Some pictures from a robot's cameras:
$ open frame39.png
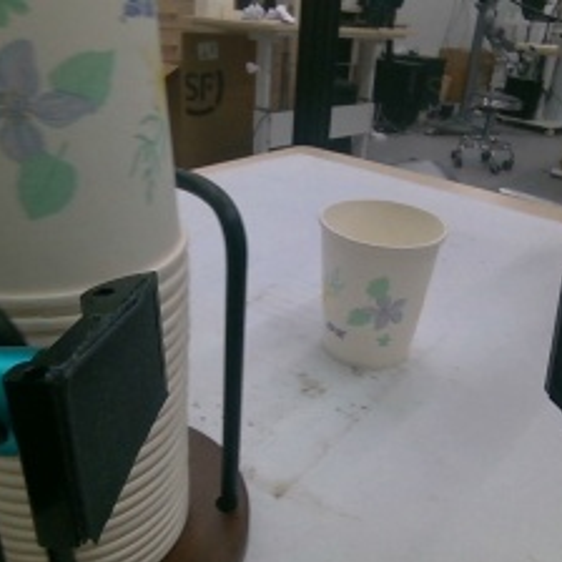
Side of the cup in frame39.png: right.
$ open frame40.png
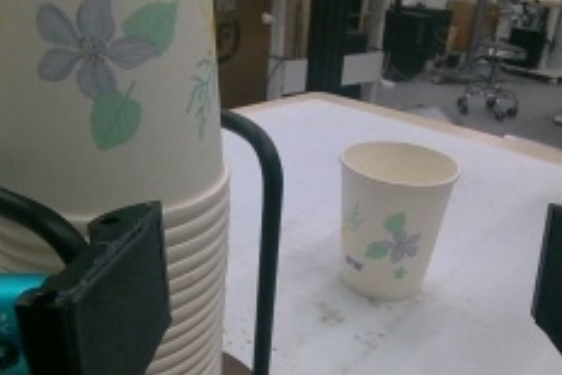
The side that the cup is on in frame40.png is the right.
